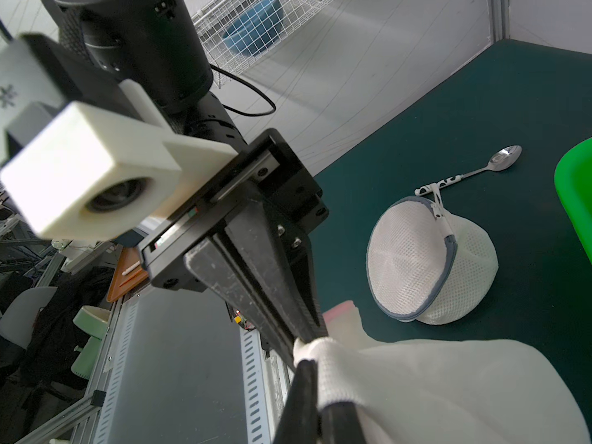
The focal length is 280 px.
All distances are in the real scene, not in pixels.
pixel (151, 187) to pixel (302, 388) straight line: 2.8 in
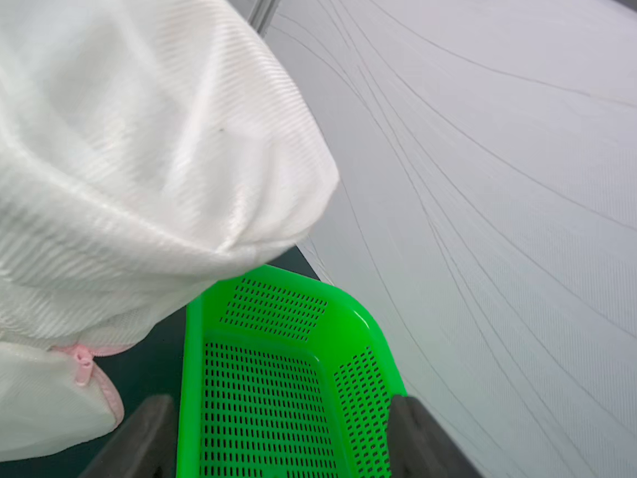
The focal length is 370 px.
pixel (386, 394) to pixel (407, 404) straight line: 16.1 in
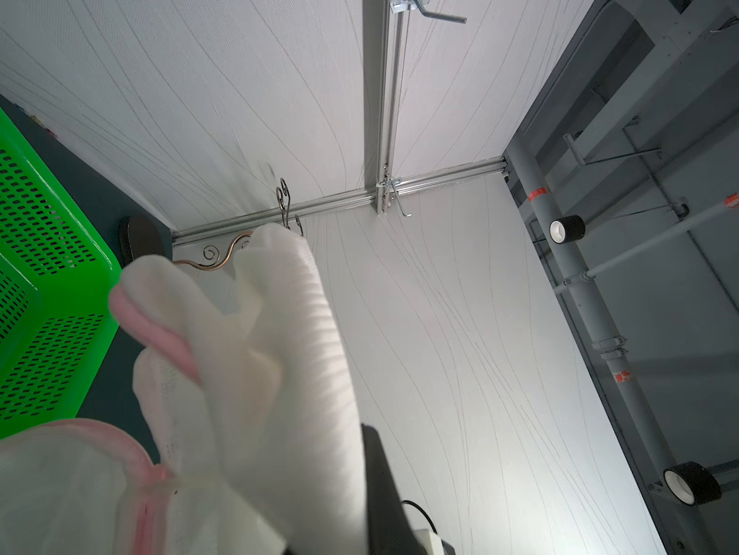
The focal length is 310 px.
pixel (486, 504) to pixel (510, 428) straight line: 6.1 in
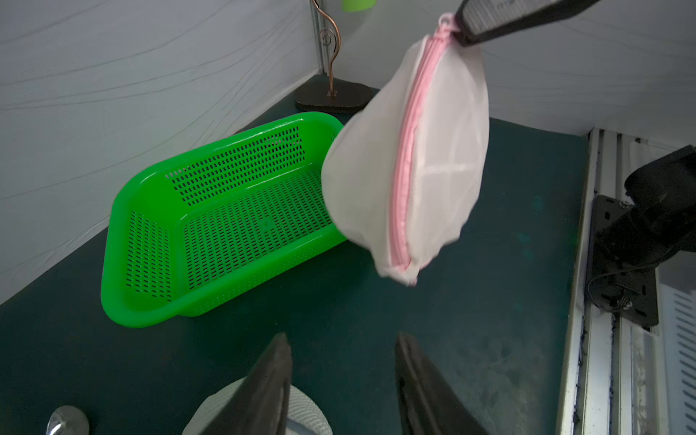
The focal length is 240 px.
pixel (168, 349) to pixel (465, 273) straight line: 16.6 in
